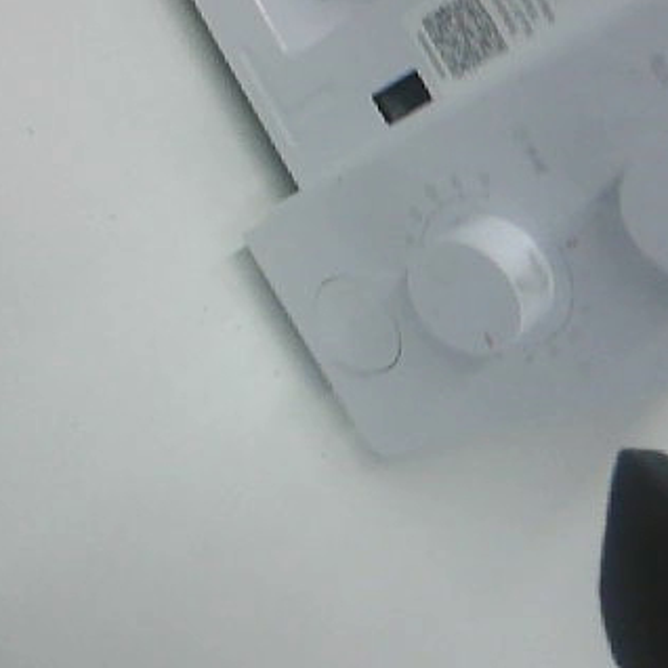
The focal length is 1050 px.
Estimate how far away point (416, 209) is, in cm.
30.5
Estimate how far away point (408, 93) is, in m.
0.328
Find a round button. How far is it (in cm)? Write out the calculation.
Pixel: (482, 282)
Opposite edges: (421, 318), (543, 257)
Apparent size = √((543 - 421)² + (318 - 257)²) = 136 px
True size ≈ 3.9 cm
Depth = focal length × true size / apparent size = 1050 × 3.9 / 136 = 30.1 cm
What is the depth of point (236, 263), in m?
0.375
